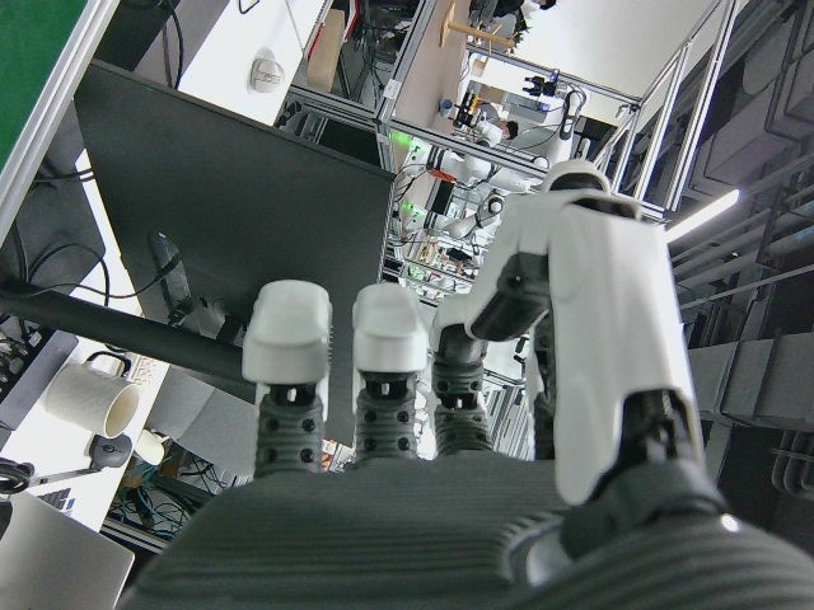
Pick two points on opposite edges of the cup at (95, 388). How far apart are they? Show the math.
Real size ≈ 11.8 cm
Endpoints: (58, 373), (137, 406)
Apparent size = √((137 − 58)² + (406 − 373)²) = 86 px
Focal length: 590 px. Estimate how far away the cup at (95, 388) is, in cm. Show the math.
Distance = focal length × real size / apparent size = 590 × 11.8 / 86 = 81.0 cm
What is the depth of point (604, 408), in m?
0.10
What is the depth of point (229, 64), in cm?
99.0
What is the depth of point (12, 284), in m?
0.66
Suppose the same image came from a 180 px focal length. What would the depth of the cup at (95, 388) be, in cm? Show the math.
Distance = focal length × real size / apparent size = 180 × 11.8 / 86 = 24.7 cm
